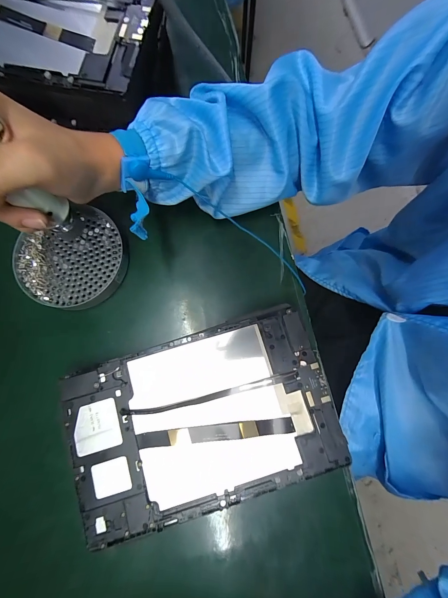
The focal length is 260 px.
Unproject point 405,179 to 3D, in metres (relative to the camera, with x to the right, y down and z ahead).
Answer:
(0.192, -0.126, 0.286)

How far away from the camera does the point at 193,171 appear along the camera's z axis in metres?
0.250

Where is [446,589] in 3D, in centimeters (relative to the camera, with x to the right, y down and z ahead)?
(20.4, 26.7, 23.9)

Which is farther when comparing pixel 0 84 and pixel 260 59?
pixel 260 59

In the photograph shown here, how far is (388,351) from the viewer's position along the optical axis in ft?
1.093

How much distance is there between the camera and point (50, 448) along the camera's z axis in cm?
26.1

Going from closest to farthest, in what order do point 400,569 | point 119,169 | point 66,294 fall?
point 119,169
point 66,294
point 400,569

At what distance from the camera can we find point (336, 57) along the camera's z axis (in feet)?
4.505

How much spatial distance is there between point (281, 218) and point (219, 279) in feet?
0.331

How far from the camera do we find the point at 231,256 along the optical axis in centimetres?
31.1

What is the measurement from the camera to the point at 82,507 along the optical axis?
219 mm

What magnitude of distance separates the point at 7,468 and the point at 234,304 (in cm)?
29.3

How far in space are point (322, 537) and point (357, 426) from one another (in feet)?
0.529

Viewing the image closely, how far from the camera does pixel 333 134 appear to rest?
0.242 metres

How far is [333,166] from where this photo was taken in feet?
0.849

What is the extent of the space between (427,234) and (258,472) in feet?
1.040

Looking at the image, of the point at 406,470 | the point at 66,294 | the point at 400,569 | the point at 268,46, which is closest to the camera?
the point at 66,294

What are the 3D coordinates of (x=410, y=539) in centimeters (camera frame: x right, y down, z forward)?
(63.0, 81.4, 87.8)

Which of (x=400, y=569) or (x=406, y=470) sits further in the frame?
(x=400, y=569)

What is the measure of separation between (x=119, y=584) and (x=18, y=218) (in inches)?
12.86

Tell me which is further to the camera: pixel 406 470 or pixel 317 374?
pixel 406 470

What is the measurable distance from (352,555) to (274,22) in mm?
1823

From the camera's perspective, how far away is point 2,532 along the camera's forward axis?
24.3 centimetres
